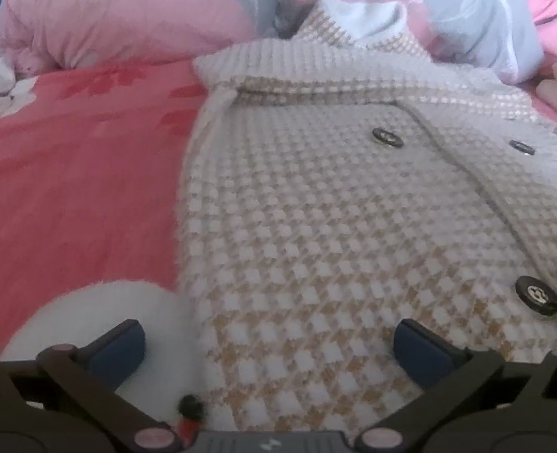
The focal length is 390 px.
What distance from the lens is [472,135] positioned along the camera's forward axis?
0.299 meters

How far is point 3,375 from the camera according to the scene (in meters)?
0.070

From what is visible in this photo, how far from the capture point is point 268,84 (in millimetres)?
361

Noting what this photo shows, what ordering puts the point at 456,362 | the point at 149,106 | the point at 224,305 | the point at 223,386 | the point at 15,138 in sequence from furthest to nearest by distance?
the point at 149,106 > the point at 15,138 > the point at 224,305 > the point at 223,386 > the point at 456,362

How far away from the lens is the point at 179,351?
0.143 meters

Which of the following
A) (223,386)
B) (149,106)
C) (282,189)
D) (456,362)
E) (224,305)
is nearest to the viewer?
(456,362)

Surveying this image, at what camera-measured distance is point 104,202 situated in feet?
0.731

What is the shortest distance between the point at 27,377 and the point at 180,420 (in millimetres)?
59

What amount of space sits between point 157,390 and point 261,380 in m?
0.040

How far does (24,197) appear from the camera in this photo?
0.727 feet

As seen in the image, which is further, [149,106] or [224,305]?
[149,106]

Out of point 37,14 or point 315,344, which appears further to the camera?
point 37,14

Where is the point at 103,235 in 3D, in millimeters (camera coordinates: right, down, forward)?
(-96, 5, 198)

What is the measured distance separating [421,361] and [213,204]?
0.443ft

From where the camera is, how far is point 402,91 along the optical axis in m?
0.375

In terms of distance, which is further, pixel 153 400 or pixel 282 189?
pixel 282 189

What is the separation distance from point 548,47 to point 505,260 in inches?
27.15

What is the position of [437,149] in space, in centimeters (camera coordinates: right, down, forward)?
(13.2, -6.4, 29.8)

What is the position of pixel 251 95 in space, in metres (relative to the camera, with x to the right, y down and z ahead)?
(-0.026, -0.129, 0.367)

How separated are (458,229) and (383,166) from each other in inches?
3.12

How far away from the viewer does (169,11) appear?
0.468 m

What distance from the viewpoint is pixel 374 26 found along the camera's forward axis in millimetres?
533

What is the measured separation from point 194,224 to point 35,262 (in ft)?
0.294
